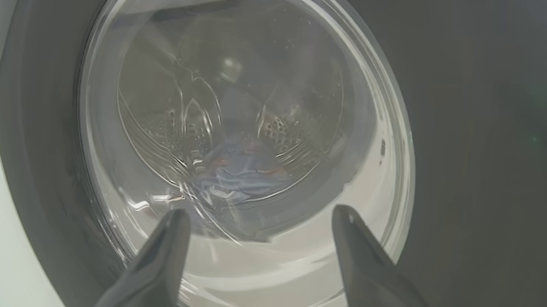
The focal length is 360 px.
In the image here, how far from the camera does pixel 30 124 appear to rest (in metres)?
0.32

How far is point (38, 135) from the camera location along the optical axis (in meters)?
0.33

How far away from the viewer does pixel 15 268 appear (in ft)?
1.38

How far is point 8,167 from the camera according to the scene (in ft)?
1.12

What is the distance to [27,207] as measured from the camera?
1.161 feet

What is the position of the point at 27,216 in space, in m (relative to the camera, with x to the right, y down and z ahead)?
(-0.252, 0.065, 0.358)

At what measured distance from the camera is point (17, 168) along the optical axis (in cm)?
34.0

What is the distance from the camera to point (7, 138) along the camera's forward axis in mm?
328

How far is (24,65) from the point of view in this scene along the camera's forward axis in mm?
292

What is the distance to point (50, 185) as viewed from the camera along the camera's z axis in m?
0.35
